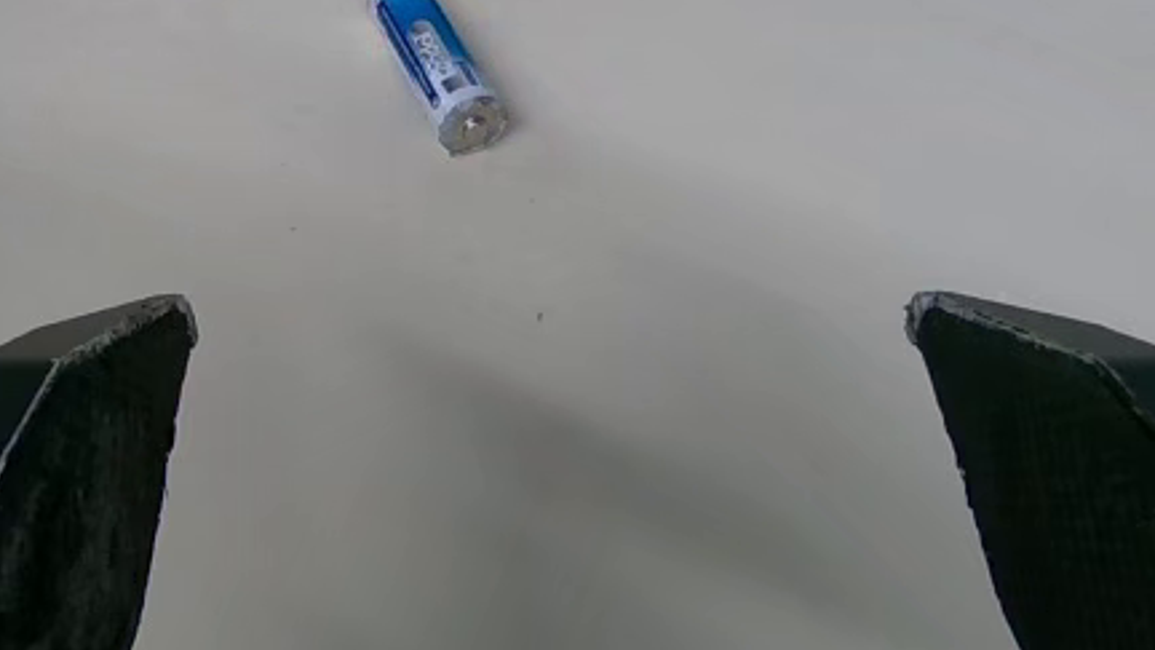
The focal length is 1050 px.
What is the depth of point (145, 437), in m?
0.088
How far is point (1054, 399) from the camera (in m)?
0.078
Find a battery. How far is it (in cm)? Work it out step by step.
Pixel: (434, 57)
Edges: (406, 72), (465, 40)
Apparent size = sqrt((465 - 406)**2 + (72 - 40)**2) = 67 px
Physical size ~ 1.4 cm
Distance from the camera = focal length * physical size / apparent size = 1050 * 1.4 / 67 = 21.9 cm
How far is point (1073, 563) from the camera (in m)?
0.075
